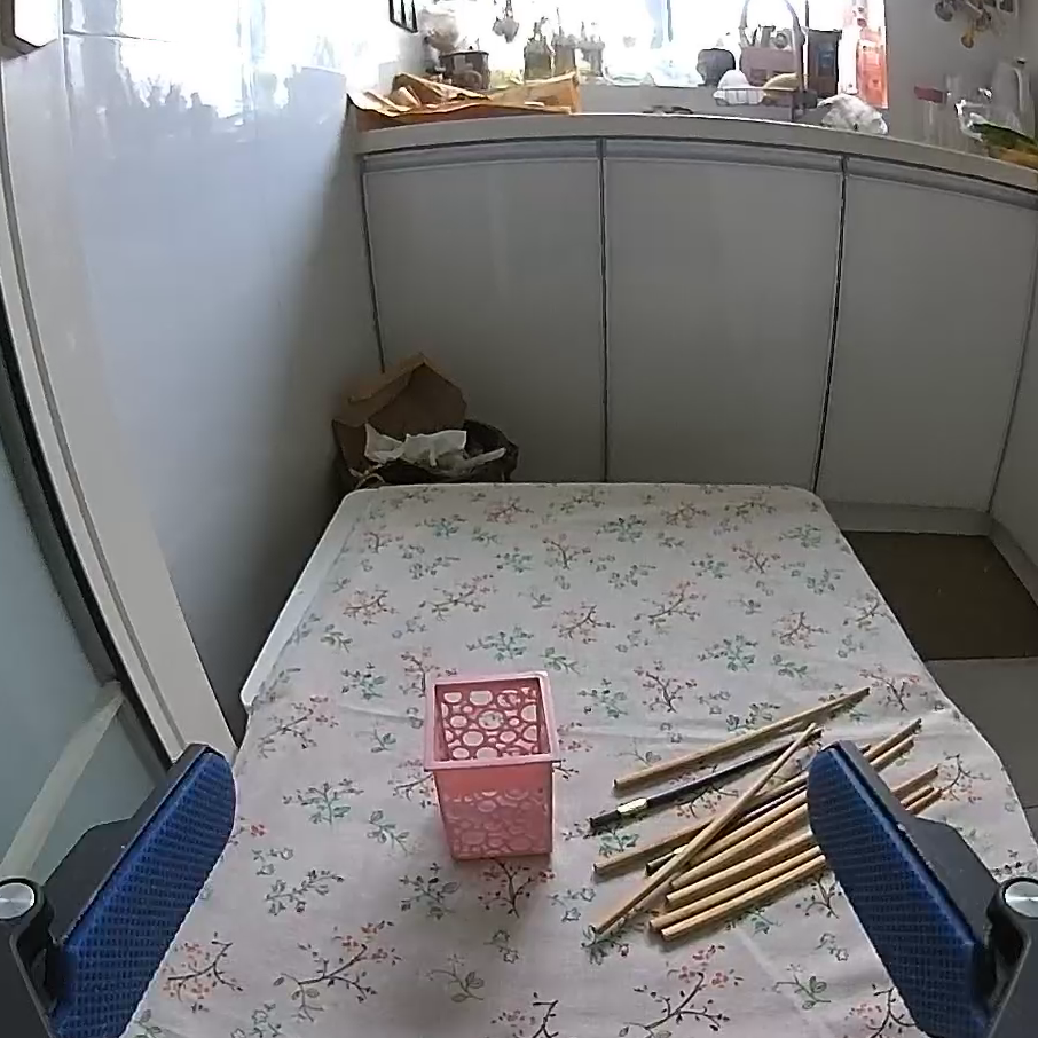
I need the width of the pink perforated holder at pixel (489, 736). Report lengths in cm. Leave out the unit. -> 6.9
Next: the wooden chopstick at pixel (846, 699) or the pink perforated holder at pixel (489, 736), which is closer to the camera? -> pink perforated holder
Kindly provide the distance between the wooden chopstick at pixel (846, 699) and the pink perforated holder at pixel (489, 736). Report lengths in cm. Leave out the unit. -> 30.3
